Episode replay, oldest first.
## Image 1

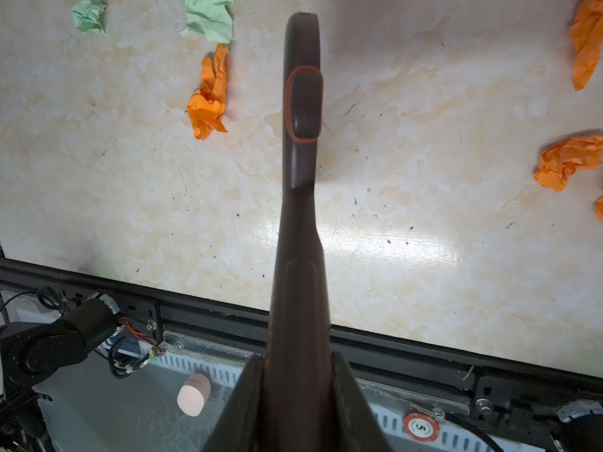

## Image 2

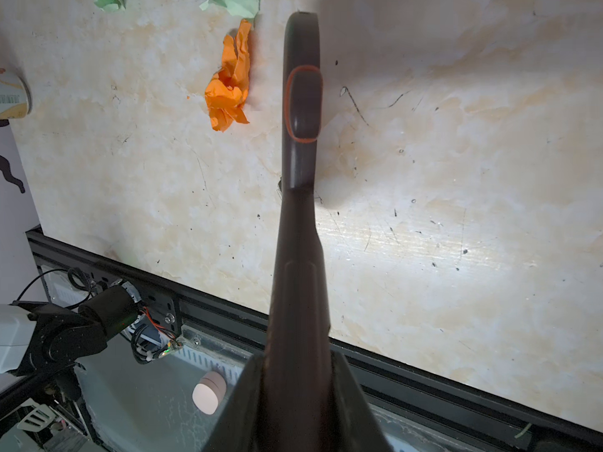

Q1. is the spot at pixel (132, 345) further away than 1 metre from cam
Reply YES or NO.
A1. NO

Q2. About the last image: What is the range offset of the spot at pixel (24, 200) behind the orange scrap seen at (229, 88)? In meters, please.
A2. approximately 0.312 metres

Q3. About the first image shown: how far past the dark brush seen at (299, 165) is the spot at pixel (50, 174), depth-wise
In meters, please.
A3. approximately 0.267 metres

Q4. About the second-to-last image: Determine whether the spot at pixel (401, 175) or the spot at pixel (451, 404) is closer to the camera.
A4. the spot at pixel (401, 175)

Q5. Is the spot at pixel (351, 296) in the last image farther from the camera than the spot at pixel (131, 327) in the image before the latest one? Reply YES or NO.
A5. NO

